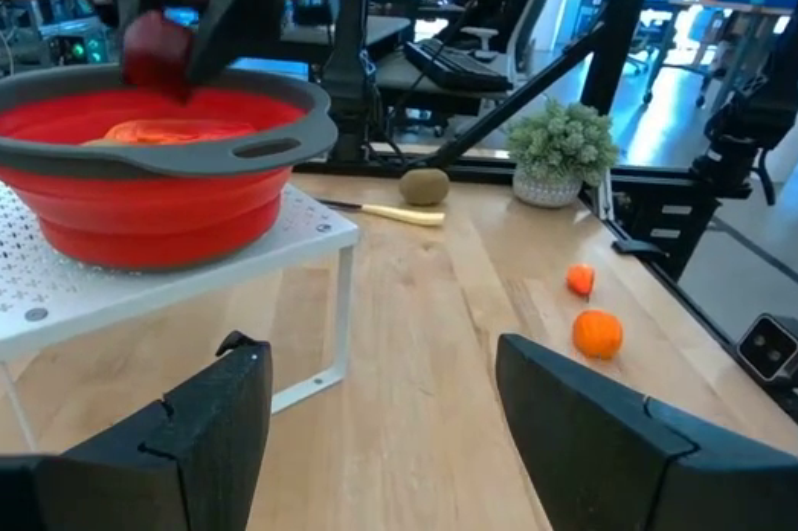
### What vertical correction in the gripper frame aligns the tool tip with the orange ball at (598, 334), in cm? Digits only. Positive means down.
14.7

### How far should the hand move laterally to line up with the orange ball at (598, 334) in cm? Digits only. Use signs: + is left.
-21.7

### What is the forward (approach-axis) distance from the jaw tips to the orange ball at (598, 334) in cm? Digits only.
28.6

